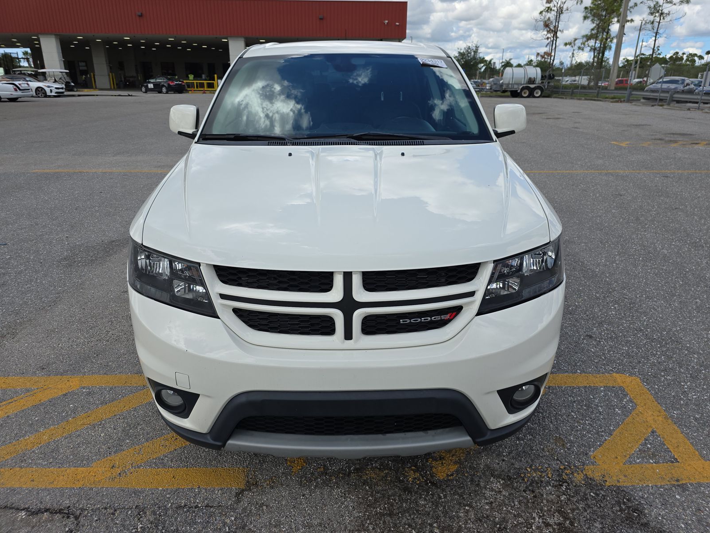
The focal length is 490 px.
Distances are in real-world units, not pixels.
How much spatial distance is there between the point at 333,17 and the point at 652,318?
43.2 metres

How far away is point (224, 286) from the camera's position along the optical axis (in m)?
1.76

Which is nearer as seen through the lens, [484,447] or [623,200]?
[484,447]

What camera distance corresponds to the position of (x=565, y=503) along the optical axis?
79.1 inches

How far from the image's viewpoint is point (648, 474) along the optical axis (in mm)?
2149

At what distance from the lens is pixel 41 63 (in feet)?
203

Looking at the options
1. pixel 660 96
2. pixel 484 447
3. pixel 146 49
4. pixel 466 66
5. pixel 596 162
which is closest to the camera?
pixel 484 447

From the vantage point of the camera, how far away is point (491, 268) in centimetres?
180

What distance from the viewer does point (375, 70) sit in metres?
3.24

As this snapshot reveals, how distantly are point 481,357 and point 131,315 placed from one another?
1.36 metres

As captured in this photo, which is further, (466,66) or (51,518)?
(466,66)

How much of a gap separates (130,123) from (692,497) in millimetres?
16075

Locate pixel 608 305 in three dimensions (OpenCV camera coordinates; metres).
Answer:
(1.89, 0.29, 3.64)

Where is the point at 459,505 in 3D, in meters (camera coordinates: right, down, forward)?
(0.43, 0.98, 2.01)

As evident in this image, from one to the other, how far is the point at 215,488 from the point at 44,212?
512cm

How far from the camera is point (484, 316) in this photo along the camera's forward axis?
70.0 inches

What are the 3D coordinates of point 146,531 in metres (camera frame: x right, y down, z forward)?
(-0.81, 1.03, 1.89)

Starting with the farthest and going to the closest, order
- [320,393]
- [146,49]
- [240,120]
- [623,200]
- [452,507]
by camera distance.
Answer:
[146,49], [623,200], [240,120], [452,507], [320,393]

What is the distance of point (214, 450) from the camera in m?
1.96

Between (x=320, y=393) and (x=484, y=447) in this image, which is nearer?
(x=320, y=393)

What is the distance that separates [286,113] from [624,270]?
10.5 feet

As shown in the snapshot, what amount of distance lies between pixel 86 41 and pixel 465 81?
55.2 m

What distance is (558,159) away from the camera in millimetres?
9135
